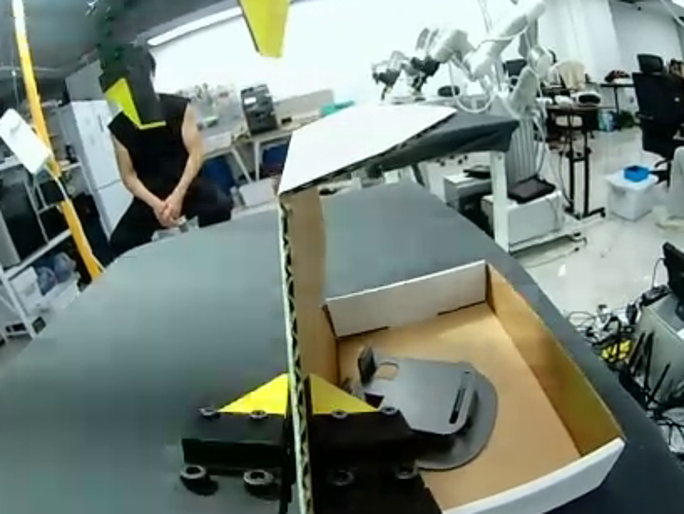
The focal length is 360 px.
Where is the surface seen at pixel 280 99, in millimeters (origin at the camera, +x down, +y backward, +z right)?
(-2093, -4319, -784)

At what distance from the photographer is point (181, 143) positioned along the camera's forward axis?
158.0 centimetres

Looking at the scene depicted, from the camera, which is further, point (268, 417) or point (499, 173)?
point (499, 173)

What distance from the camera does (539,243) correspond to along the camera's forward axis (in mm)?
1792

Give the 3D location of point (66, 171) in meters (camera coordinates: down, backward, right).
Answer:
(-0.896, -2.786, -2.851)

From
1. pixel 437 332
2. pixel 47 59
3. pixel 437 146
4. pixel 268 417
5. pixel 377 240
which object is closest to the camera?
pixel 268 417

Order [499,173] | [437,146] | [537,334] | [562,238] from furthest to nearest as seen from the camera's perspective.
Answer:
[562,238], [499,173], [437,146], [537,334]

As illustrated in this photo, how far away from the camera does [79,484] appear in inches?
6.61

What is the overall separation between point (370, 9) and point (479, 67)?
12.067ft

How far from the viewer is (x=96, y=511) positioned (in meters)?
0.149

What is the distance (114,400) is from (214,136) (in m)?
4.541

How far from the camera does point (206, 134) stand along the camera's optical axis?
4382 millimetres

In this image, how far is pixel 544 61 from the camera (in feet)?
4.315

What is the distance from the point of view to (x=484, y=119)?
1.345 meters

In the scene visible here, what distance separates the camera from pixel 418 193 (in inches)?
24.00

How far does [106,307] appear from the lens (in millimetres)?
454

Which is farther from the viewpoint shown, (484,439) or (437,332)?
(437,332)

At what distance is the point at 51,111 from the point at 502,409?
172.90 inches

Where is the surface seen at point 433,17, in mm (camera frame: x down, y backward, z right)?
(-3276, -3975, 1378)

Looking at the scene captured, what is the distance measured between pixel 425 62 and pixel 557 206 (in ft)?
3.331

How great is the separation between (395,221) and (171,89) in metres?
4.941

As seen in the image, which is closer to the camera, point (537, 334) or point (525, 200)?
point (537, 334)

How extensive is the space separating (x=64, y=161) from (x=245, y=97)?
2309 millimetres
